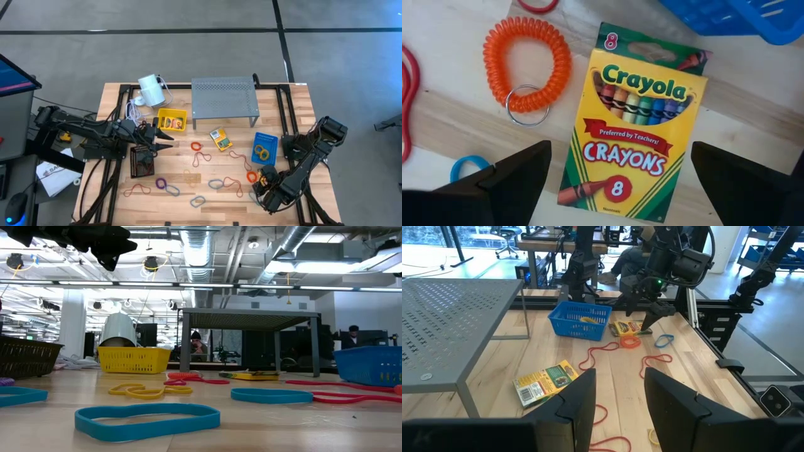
Relative to where the gripper currently aims, the yellow-green crayon box near 637,122 lies 1 centimetre right and 1 centimetre up.
From where the picture was taken, the yellow-green crayon box near 637,122 is about 12 centimetres away.
